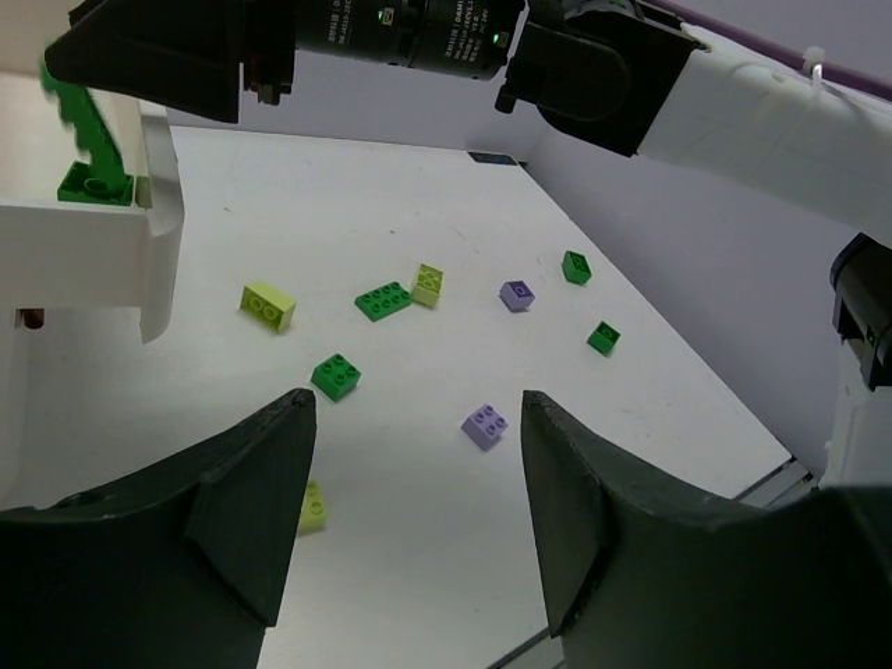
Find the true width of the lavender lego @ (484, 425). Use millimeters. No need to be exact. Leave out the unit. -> 34
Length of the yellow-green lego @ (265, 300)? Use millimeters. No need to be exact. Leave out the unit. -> 52
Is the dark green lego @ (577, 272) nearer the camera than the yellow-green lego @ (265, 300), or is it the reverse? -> yellow-green lego
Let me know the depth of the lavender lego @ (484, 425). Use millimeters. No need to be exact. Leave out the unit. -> 533
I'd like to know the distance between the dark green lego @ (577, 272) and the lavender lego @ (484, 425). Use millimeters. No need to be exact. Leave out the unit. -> 369
